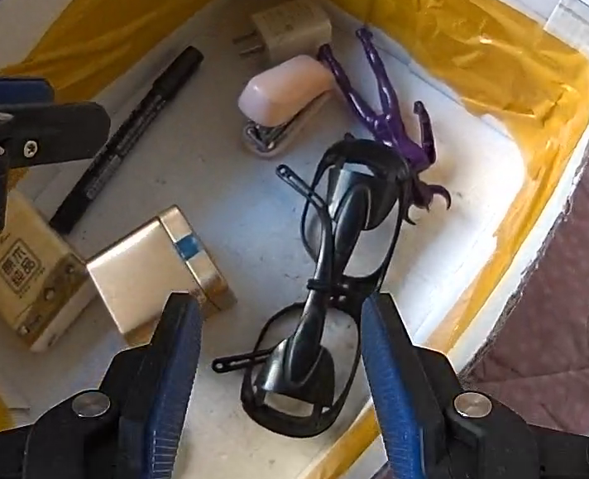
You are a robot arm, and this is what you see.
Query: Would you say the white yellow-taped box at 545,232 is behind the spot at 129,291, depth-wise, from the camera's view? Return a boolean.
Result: false
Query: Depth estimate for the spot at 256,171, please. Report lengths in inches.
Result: ~11.0 in
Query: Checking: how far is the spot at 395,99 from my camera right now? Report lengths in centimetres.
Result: ~27.6 cm
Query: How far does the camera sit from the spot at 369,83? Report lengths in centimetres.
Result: ~28.5 cm
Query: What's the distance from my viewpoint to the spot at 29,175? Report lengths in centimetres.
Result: ~26.5 cm
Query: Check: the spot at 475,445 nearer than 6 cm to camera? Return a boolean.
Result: false
